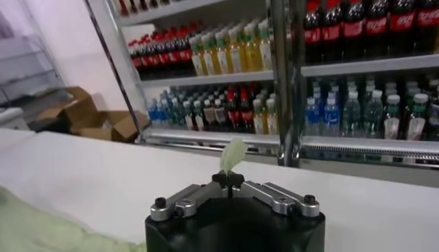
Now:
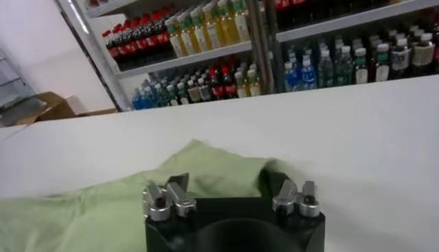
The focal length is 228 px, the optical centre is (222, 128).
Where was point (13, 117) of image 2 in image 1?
[43, 104]
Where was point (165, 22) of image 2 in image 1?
[189, 39]
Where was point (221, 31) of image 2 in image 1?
[245, 57]
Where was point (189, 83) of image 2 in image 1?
[206, 102]
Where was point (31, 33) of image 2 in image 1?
[70, 31]
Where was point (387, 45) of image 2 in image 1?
[426, 96]
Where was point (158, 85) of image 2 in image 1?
[175, 99]
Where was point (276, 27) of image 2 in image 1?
[303, 61]
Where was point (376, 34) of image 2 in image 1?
[415, 81]
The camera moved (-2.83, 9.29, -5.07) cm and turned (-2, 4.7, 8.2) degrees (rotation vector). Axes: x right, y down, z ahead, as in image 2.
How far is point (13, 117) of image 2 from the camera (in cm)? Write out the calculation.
Same point in image 1: (43, 104)
Lens distortion: small
Corrected for the turn = (43, 104) rotated by (2, -4.7, -8.2) degrees = (8, 123)
Disparity in y = 123 − 117 = 6 px, too small to triangulate
Estimated depth ≈ 258.3 cm
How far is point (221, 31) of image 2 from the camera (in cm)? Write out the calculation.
Same point in image 1: (245, 57)
Lens distortion: small
Corrected for the turn = (245, 57) rotated by (2, -4.7, -8.2) degrees = (215, 47)
Disparity in y = 47 − 31 = 16 px
Pixels from centre = 47 − 128 = -81 px
Depth = (focal length × move down − pixels from centre × move ahead) ÷ disparity = (228 × 9.29 − (-81) × (-5.07)) ÷ 16 = (2118.12 − 410.67) ÷ 16 = 1707.45 ÷ 16 = 106.7 cm
